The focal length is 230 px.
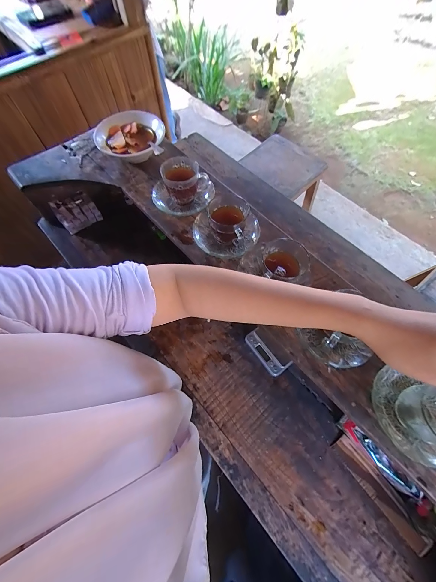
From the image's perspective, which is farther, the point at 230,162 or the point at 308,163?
the point at 308,163

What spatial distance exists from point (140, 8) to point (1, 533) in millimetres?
1610

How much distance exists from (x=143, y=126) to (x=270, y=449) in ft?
2.68

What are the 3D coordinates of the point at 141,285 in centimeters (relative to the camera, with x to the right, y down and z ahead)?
(-8.5, -0.6, 26.2)

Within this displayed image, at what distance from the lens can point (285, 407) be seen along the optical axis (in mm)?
505

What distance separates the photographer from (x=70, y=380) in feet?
0.61

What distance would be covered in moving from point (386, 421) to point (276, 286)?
0.986 feet

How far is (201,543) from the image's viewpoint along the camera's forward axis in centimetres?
28.5

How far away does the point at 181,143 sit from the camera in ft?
2.91

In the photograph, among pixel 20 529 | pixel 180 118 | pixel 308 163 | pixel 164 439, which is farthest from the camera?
pixel 180 118

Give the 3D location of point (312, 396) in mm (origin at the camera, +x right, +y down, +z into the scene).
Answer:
(207, 230, 514)

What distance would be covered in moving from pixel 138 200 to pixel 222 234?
9.73 inches

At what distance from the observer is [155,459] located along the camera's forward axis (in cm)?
21.5

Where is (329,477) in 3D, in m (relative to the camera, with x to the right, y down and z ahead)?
(0.214, 0.357, 0.451)

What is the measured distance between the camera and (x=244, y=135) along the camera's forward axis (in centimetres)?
217.9

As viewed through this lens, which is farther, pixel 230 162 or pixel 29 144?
pixel 29 144

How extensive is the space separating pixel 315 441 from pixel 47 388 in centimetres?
50.0

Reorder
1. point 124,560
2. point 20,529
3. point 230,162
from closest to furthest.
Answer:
point 20,529, point 124,560, point 230,162

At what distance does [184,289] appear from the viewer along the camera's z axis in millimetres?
283

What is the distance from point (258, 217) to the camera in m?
0.54

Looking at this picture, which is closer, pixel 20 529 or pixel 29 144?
pixel 20 529

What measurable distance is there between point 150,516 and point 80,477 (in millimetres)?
69

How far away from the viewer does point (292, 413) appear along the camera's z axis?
50.0 centimetres
